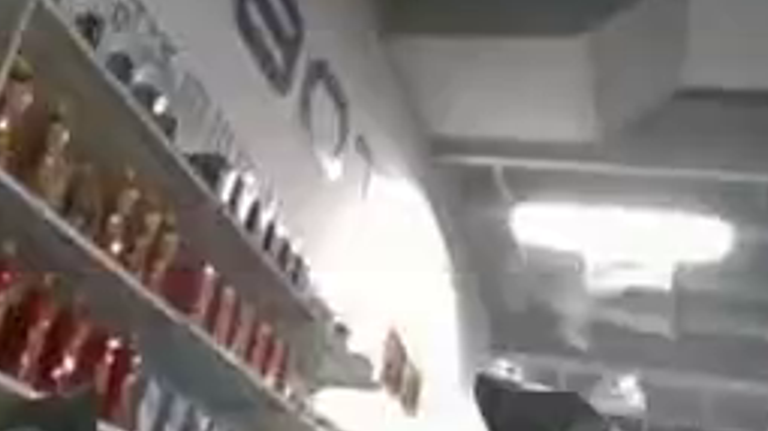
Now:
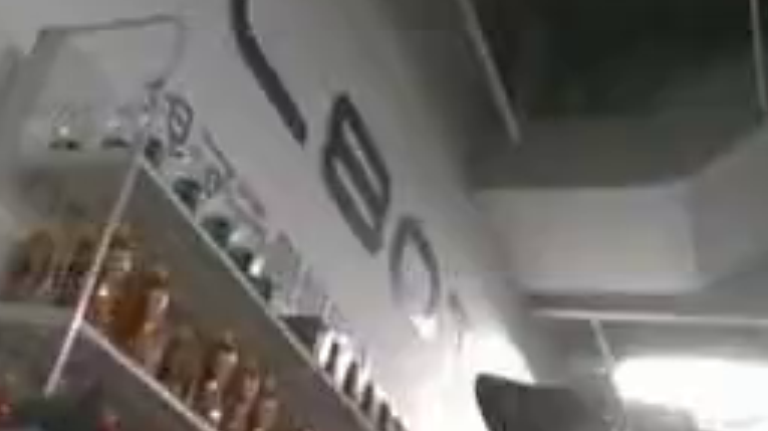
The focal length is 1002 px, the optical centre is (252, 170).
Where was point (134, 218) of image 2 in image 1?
[33, 52]
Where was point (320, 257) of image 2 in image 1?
[228, 97]
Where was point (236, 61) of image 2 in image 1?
out of view
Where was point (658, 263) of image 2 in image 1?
[560, 113]
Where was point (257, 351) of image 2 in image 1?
[159, 187]
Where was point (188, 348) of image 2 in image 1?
[90, 182]
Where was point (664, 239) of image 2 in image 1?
[567, 90]
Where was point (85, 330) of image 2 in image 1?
out of view
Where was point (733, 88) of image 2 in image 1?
out of view
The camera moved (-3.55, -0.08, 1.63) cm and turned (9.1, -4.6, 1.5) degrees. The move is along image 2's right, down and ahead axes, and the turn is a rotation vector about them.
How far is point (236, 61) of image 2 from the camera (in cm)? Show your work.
In image 1: out of view, so can't triangulate
Depth ≈ 292.8 cm
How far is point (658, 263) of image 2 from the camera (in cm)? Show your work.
In image 1: (560, 113)
Lens distortion: small
Without the rotation = (560, 113) rotated by (-9.1, 4.6, -1.5) degrees = (652, 264)
Shift in x = 652 - 658 = -6 px, too small to triangulate
Depth ≈ 508.4 cm
